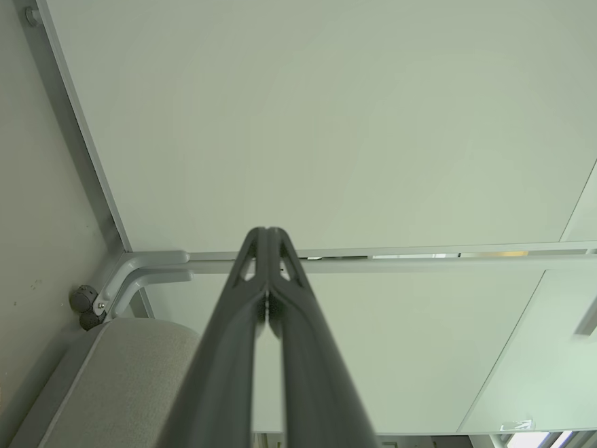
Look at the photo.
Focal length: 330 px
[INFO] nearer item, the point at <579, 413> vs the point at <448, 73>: point at <448, 73>
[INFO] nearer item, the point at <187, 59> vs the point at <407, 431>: point at <187, 59>
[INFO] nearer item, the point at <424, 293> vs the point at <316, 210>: point at <316, 210>
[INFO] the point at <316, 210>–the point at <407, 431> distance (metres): 1.107
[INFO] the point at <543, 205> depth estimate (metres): 0.853
